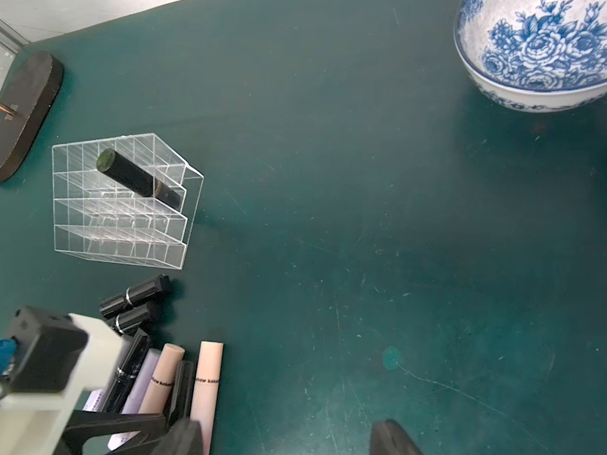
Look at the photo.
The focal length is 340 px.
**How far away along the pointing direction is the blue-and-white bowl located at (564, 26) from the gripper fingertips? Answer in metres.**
0.21 m

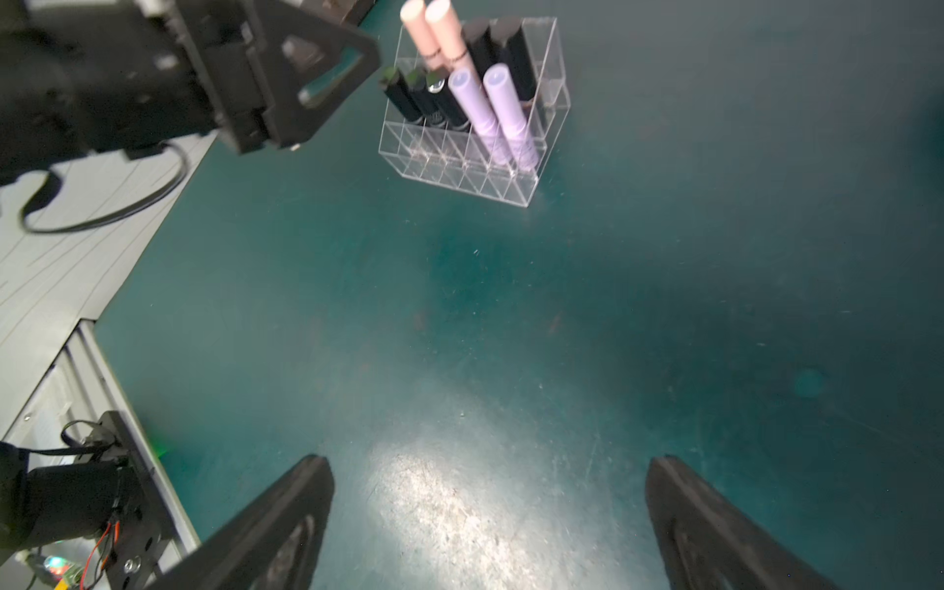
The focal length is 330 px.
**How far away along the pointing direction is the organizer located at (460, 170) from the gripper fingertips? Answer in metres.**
0.27 m

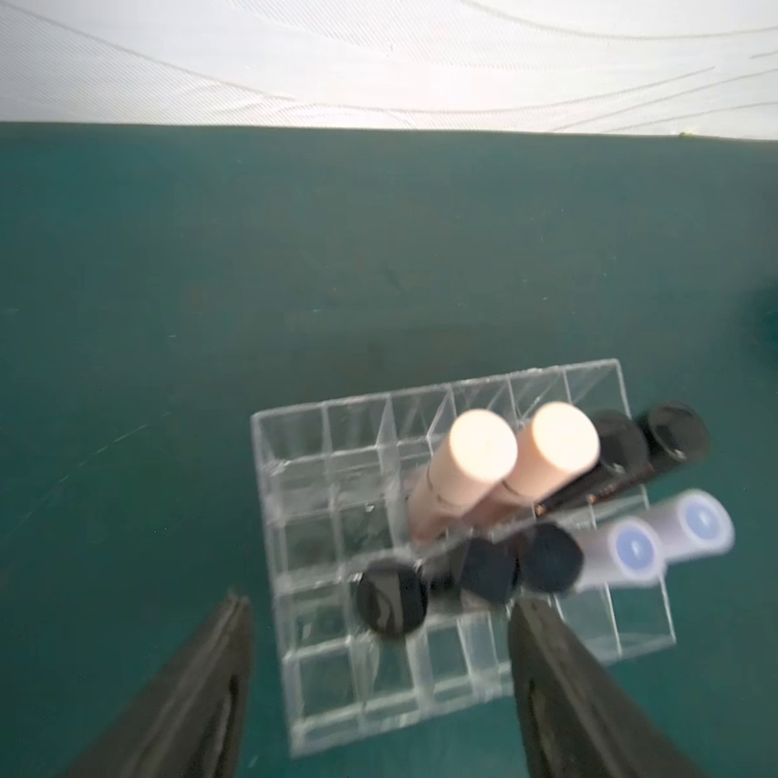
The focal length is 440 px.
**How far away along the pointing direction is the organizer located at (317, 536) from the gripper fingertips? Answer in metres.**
0.09 m

